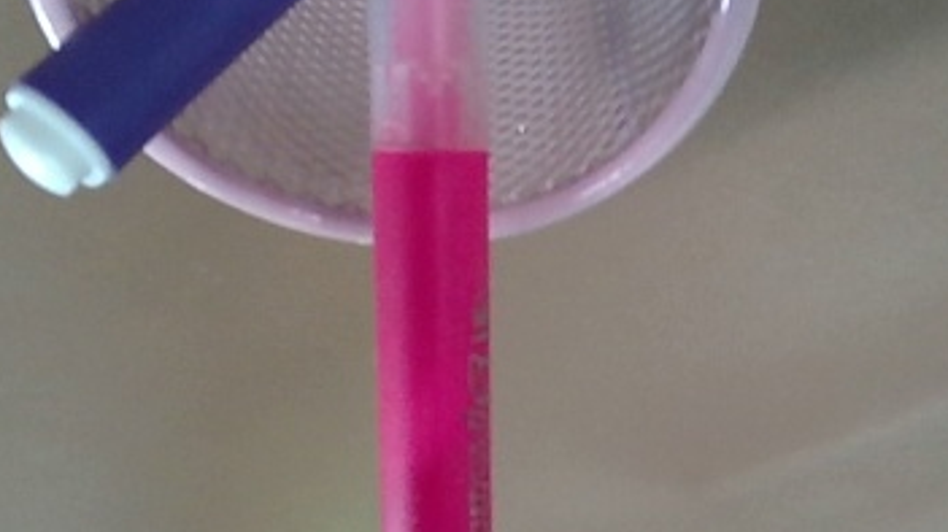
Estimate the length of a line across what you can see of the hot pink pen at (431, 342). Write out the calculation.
Physical size: about 1.3 cm
Opposite edges: (378, 343), (486, 342)
Apparent size = sqrt((486 - 378)^2 + (343 - 342)^2) = 108 px
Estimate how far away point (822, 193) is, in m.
0.289
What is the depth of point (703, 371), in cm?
35.5
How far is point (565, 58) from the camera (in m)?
0.162
